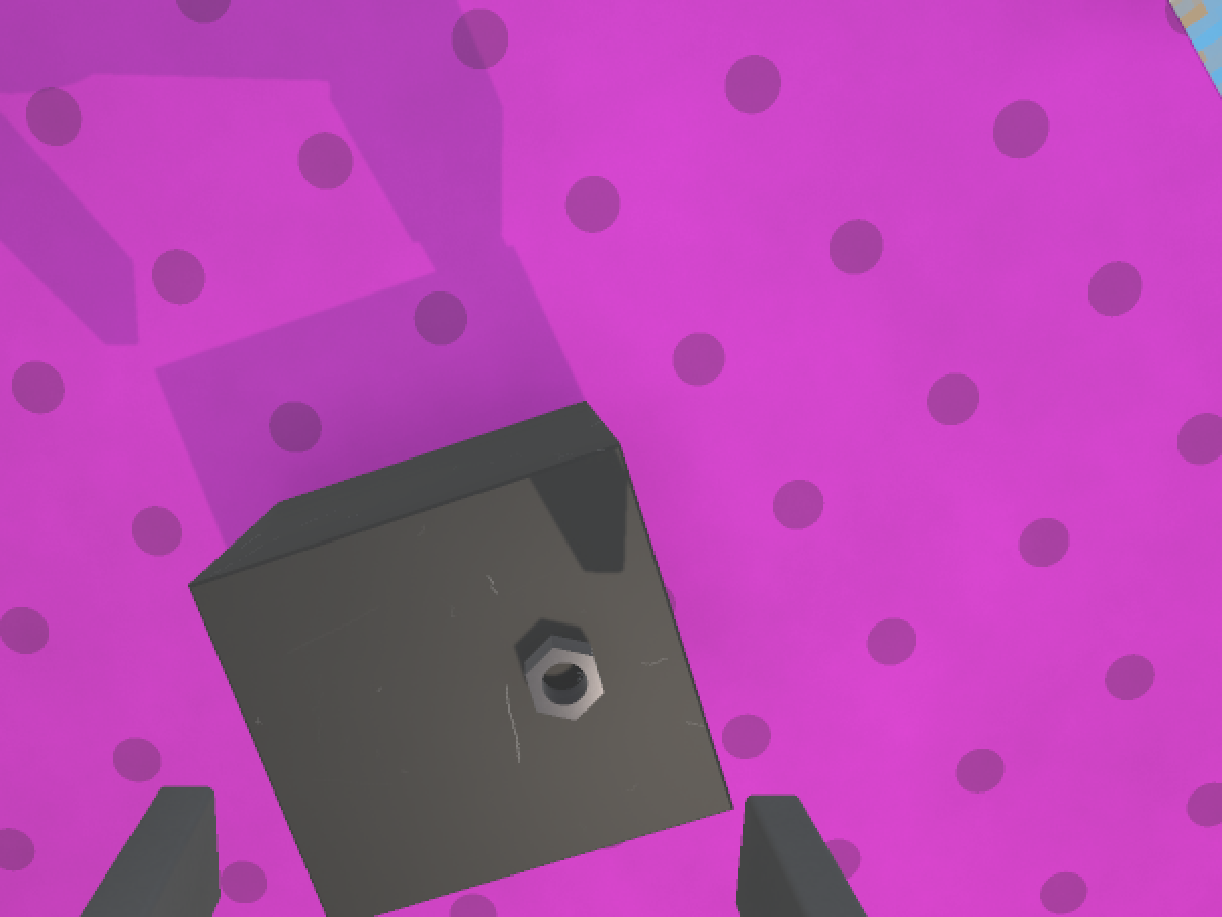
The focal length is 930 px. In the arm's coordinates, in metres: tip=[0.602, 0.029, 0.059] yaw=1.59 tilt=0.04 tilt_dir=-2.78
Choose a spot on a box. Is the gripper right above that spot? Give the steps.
Box: at (429, 656)
Spot straight below the gripper: (487, 669)
Offset right in the picture ≈ -0.014 m
Offset up in the picture ≈ 0.002 m
Picture right, in the arm's axes = (cos(yaw), sin(yaw)) = (cos(1.59), sin(1.59)) = (-0.019, 1.000)
Picture up, in the arm's axes = (-sin(yaw), cos(yaw)) = (-1.000, -0.019)
Move = offset right * picture right + offset up * picture up = -0.014 * (-0.019, 1.000) + 0.002 * (-1.000, -0.019) = (-0.002, -0.014) m
New position = tip + move = (0.602, 0.029) + (-0.002, -0.014) = (0.600, 0.015) m
Length of the move = sqrt((-0.002)^2 + (-0.014)^2) = 0.014 m
Lined up (within 0.02 m)? 0.014 < 0.02, so yes
